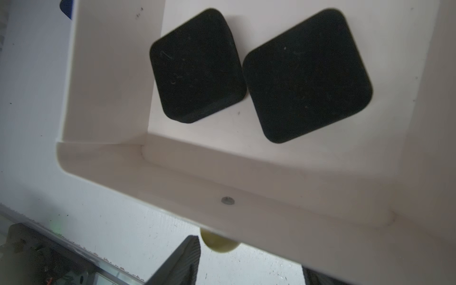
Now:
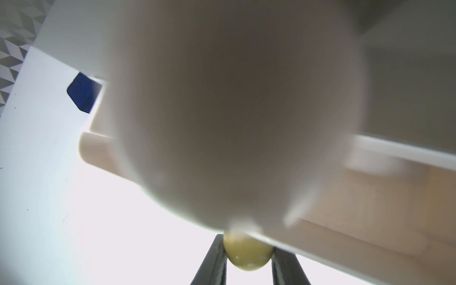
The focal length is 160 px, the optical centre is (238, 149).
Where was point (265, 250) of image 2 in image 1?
moved
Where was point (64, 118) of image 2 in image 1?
[65, 41]
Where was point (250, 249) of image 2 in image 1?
moved
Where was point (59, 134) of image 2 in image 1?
[63, 57]
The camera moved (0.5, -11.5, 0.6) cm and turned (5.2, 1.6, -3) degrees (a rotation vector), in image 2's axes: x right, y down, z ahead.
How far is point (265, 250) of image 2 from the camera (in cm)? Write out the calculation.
Same point in image 1: it moved, so can't triangulate
Estimated depth: about 7.4 cm
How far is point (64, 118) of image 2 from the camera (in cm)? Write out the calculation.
Same point in image 1: (65, 41)
Lens distortion: small, but non-square pixels can throw off triangulation
Estimated depth: about 28.0 cm
